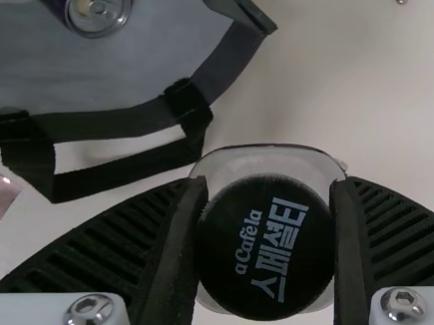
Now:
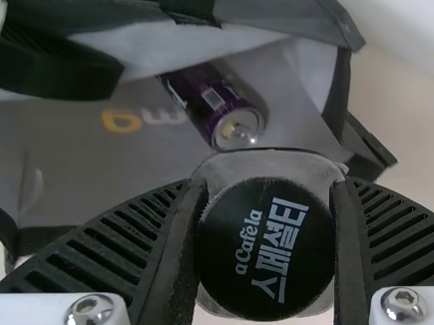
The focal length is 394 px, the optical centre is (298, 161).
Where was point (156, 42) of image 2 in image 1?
out of view
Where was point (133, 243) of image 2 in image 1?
on the gripper
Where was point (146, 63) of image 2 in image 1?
out of view
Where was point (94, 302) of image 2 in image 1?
on the gripper
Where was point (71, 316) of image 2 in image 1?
on the gripper
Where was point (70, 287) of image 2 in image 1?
on the gripper
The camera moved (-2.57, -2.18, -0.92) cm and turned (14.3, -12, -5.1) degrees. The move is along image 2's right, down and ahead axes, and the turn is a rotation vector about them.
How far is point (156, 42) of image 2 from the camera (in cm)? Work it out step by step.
In image 1: out of view, so can't triangulate
Depth ≈ 23.3 cm
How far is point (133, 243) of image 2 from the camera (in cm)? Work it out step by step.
In image 1: it moves with the camera, so can't triangulate
Depth ≈ 8.6 cm
